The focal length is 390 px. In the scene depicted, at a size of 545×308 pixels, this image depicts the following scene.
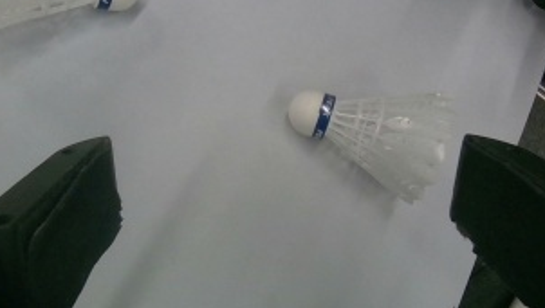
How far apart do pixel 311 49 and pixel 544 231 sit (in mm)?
195

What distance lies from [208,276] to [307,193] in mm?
71

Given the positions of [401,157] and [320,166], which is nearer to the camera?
[401,157]

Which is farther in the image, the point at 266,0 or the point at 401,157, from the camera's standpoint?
the point at 266,0

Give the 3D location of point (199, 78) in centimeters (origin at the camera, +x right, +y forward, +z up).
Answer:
(-4.2, 21.9, 4.3)

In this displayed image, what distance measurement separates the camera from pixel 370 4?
27.3cm

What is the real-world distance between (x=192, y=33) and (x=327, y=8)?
0.095m

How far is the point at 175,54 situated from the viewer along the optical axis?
0.217 meters

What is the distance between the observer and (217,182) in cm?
21.0

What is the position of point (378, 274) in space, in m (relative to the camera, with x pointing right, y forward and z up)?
(0.059, 0.231, -0.068)

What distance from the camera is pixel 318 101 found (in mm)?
212

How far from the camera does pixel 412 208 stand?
248 millimetres

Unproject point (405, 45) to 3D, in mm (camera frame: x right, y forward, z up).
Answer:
(92, 275, 76)

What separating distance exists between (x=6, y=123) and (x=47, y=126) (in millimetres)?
19

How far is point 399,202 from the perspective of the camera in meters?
0.245

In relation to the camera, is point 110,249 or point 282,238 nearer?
point 110,249

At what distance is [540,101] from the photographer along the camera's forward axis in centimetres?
133.0

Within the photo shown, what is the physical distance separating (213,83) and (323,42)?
0.081 m

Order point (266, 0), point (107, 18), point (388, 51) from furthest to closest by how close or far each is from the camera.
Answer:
point (388, 51) → point (266, 0) → point (107, 18)

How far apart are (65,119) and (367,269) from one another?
182mm

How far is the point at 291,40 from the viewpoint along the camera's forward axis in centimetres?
24.5

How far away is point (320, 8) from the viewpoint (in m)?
0.258

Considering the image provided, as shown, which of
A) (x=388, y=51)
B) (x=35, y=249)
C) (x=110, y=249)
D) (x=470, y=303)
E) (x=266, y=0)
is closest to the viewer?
(x=35, y=249)
